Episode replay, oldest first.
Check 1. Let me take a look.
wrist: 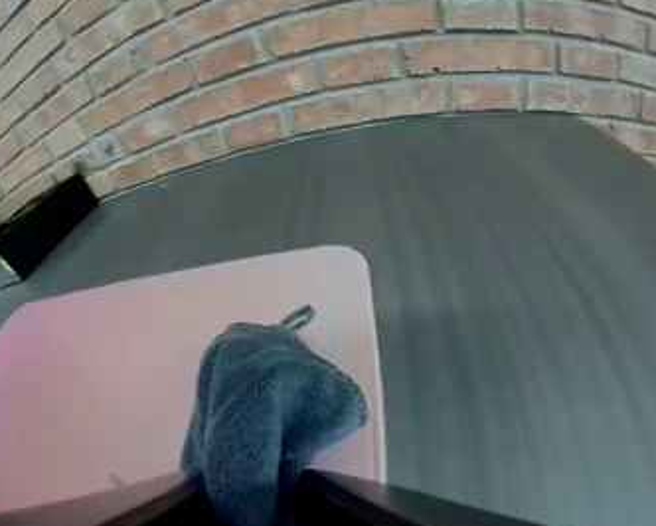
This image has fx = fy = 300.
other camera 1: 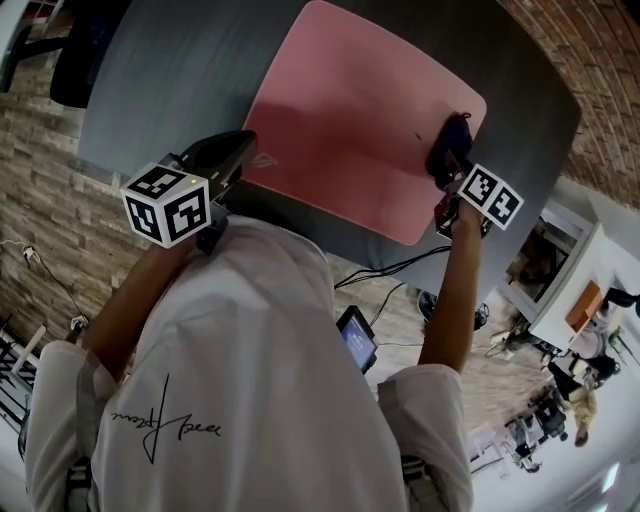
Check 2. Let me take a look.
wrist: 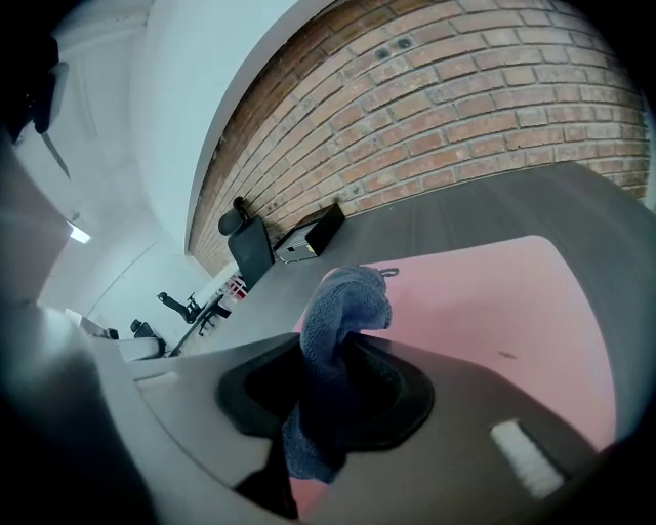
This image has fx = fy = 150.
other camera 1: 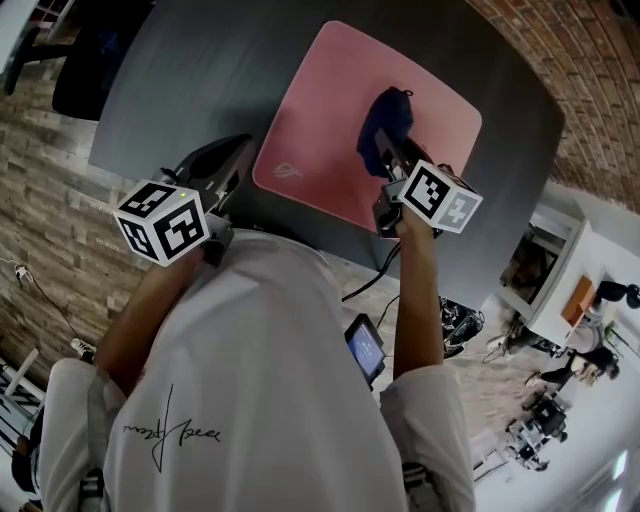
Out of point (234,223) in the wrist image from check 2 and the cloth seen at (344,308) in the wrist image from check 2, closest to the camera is the cloth seen at (344,308) in the wrist image from check 2.
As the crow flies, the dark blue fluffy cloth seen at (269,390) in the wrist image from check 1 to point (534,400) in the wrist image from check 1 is 11.9 centimetres.
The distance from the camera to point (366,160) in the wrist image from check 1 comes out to 35.1 centimetres.
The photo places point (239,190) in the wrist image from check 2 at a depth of 84.7 centimetres.
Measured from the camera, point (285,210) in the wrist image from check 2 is 78.4 centimetres away.
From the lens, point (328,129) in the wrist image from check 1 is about 47.8 centimetres away.
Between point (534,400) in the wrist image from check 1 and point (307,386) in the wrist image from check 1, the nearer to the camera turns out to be point (307,386) in the wrist image from check 1.
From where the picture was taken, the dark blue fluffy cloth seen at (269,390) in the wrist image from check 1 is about 9.0 centimetres away.
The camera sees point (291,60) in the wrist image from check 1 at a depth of 41.3 centimetres.
